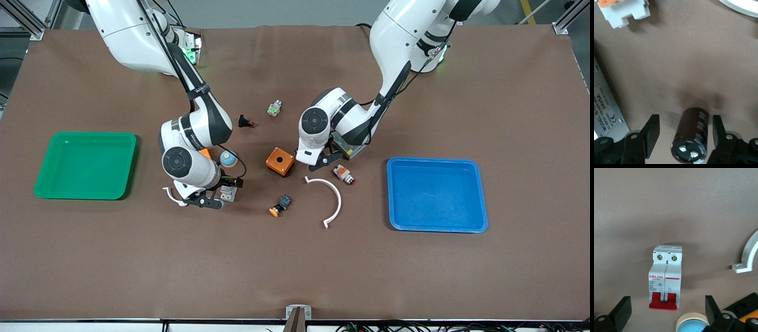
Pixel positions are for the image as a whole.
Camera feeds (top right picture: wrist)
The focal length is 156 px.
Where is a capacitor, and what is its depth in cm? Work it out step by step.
Pixel: (692, 134)
Edge pixels: (675, 134), (707, 136)
Size in pixels = sqrt((707 - 675)^2 + (136 - 134)^2) = 32 px
True size: about 2.7 cm
Depth = focal length * true size / size in pixels = 156 * 2.7 / 32 = 13.2 cm
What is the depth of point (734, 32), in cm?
13.3
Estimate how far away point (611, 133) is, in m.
0.153
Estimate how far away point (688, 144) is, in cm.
12.0
